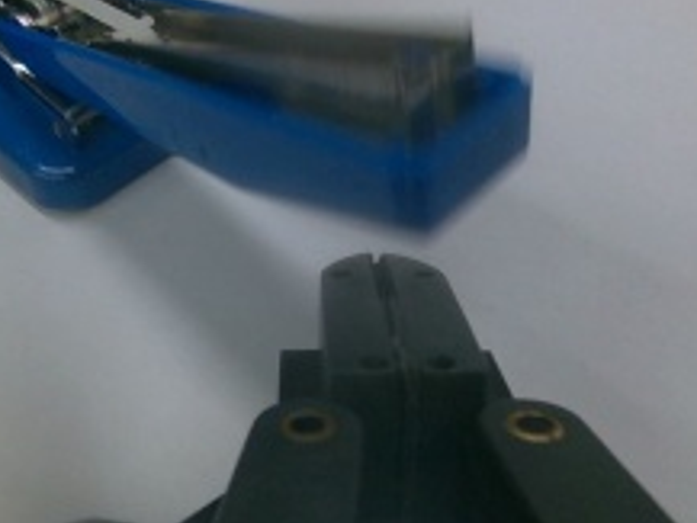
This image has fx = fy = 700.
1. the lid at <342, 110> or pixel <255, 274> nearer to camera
The lid at <342, 110>
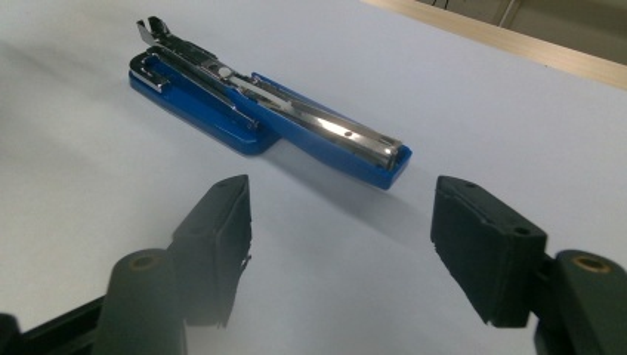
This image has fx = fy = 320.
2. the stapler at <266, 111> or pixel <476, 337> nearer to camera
Pixel <476, 337>
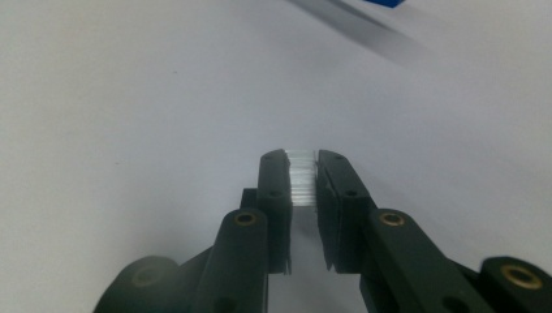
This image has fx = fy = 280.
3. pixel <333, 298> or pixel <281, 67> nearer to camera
Pixel <333, 298>
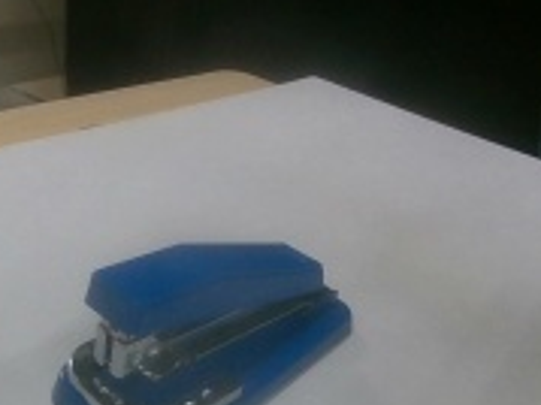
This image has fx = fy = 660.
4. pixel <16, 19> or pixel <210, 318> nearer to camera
Pixel <210, 318>
